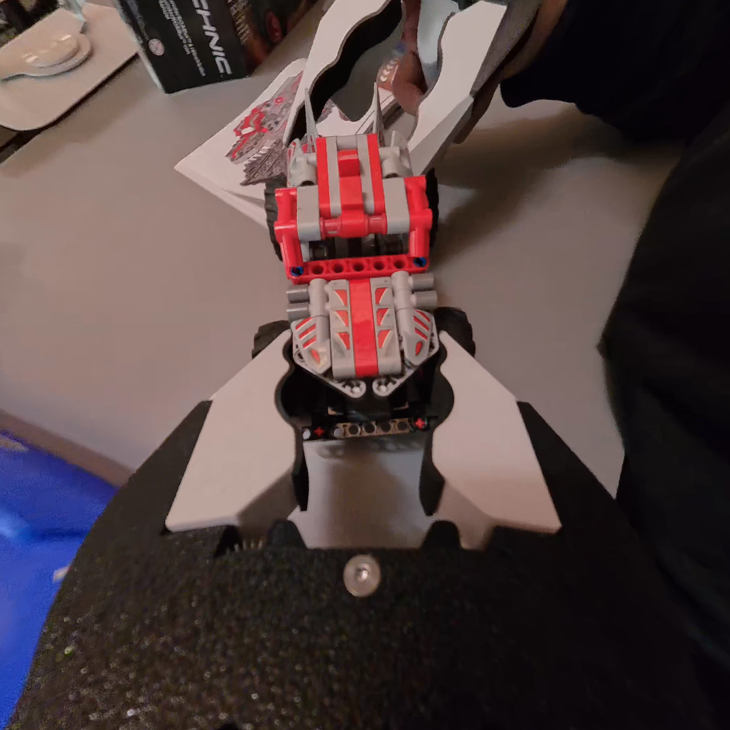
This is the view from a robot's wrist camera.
How far is the open instruction booklet at (245,158) from where the picture was taken (millimeters)?
283 millimetres
Camera distance of the dark sleeve at (671,276) (millimeters)?
178 millimetres
Am I right that the point at (318,148) is closer to the camera than the black set box at (189,51), or not?
Yes
ok so the point at (161,166) and the point at (230,316), which one is further away from the camera in this shot
The point at (161,166)
How far into the scene is the grey table at (99,276), counting from the camera (millimeters)?
245 millimetres
So how far away from us is the point at (32,584) in this picture (millimeters)?
168 millimetres
Which one is more distant from the lens: the point at (122,103) or the point at (9,384)?
The point at (122,103)
